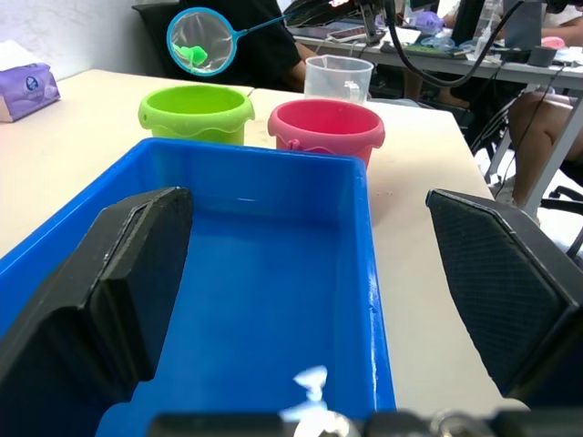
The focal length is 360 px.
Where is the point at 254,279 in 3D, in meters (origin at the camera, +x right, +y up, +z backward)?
(-0.029, -0.050, -0.282)

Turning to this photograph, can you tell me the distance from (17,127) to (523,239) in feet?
2.198

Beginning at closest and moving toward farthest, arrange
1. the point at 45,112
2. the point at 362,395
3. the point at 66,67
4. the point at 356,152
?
1. the point at 362,395
2. the point at 356,152
3. the point at 45,112
4. the point at 66,67

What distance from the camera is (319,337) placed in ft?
0.784

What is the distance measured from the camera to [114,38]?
88.5 centimetres

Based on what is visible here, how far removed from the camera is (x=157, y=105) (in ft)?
1.321

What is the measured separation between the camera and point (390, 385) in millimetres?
146

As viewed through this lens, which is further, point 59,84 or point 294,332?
point 59,84

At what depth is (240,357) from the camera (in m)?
0.224

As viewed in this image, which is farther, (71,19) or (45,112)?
(71,19)

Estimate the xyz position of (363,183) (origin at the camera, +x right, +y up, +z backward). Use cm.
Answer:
(5.6, 2.5, -28.3)

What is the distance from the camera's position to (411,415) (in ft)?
0.155

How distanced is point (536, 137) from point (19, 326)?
1487mm

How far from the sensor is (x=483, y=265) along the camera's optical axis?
7.4 cm

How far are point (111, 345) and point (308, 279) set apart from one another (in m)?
0.229

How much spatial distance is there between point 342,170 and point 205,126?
5.68 inches

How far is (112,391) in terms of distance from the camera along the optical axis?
0.216 feet

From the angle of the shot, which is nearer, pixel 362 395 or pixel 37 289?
pixel 37 289

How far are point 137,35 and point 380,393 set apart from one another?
1088 mm

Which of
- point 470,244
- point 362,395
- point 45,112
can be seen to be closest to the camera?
point 470,244

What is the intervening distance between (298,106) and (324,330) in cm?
26.9

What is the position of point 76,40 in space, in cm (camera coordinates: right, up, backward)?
(-47.2, 38.6, -78.7)

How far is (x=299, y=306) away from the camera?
261 mm
